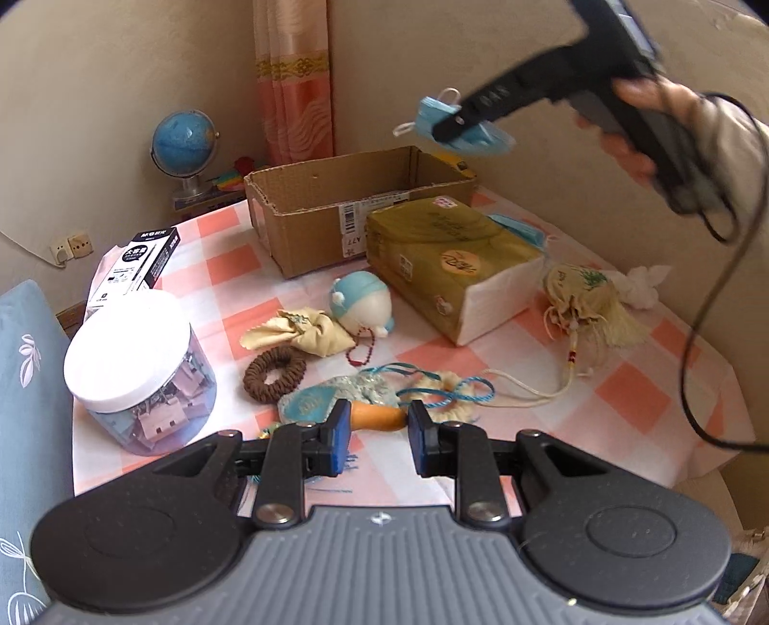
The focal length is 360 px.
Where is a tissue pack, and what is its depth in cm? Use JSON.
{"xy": [463, 269], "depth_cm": 24.7}
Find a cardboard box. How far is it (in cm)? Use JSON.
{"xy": [289, 222], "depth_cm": 29.3}
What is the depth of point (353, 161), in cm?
42.1
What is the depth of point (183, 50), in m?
0.766
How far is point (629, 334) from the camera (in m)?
0.277
